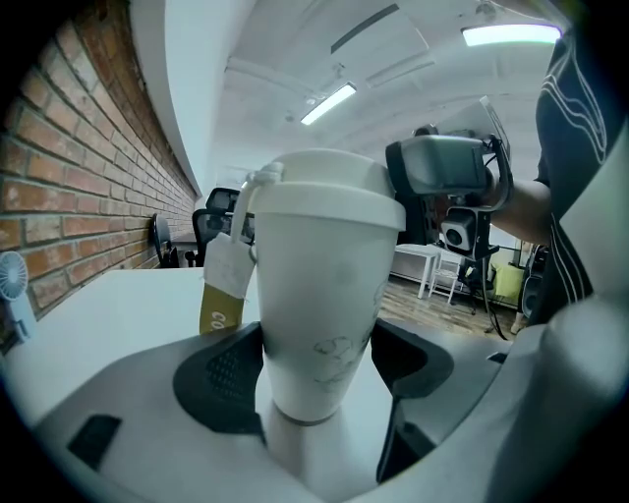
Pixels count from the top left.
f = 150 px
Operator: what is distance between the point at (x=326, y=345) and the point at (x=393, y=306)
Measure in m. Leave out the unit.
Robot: 2.167
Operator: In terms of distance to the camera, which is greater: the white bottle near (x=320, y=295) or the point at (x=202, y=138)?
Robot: point at (x=202, y=138)
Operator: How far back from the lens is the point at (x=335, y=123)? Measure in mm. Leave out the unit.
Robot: 2570
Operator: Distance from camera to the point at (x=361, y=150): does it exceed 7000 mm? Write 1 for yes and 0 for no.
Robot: 0
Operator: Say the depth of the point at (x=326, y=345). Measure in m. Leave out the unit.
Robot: 0.057
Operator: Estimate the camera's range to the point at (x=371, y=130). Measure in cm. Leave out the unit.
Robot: 265.8
